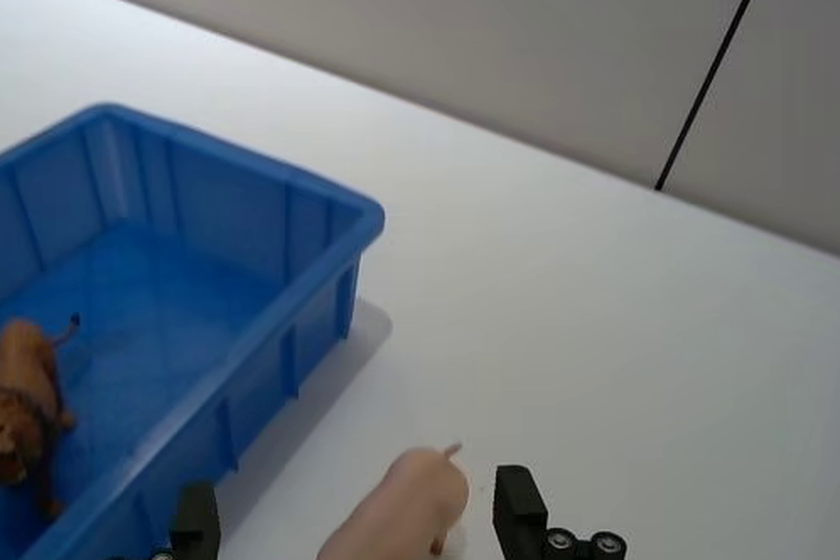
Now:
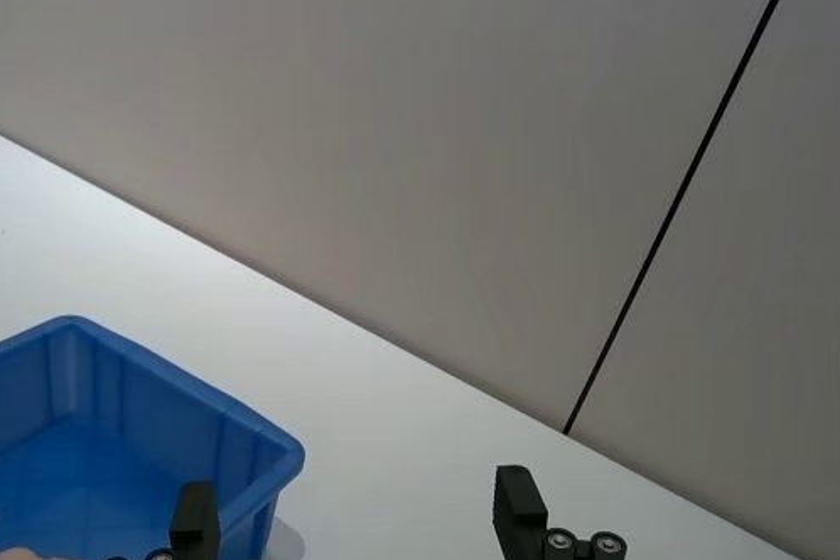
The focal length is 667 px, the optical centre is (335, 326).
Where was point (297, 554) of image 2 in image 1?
[384, 332]
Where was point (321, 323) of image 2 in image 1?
[373, 104]
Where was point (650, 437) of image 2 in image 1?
[757, 179]
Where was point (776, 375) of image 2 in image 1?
out of view
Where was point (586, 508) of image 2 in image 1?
[688, 260]
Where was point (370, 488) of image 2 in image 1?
[452, 260]
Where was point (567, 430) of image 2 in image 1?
[660, 186]
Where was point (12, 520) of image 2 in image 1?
[86, 323]
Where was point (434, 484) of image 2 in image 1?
[520, 251]
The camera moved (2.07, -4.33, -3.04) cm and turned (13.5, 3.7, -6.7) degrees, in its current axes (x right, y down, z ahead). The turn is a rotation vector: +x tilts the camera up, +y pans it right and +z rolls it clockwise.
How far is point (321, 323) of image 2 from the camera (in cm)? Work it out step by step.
Same point in image 1: (373, 104)
Lens distortion: small
With the camera's turn undone = (373, 104) rotated by (-13.5, -3.7, 6.7) degrees = (344, 272)
Disparity in y = 272 - 323 = -51 px
Pixels from centre = 272 - 326 = -54 px
Depth = (focal length * move down - pixels from centre * move ahead) / disparity = (667 * (-4.33) - (-54) * (-3.04)) / (-51) = (-2888.11 - 164.16) / (-51) = -3052.27 / (-51) = 59.8 cm
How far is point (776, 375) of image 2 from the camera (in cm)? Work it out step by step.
Same point in image 1: out of view, so can't triangulate
Estimated depth ~ 43.0 cm
